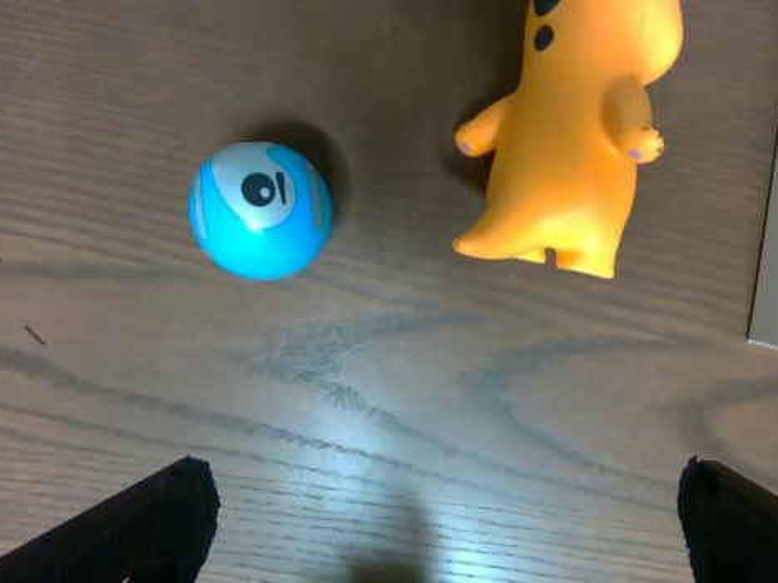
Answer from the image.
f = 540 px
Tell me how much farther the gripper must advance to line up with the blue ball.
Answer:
5.2 inches.
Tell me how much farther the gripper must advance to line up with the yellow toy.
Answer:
5.8 inches.
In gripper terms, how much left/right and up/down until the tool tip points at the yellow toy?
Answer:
1.9 inches to the right, 1.5 inches up.
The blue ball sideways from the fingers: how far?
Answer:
2.8 inches to the left.
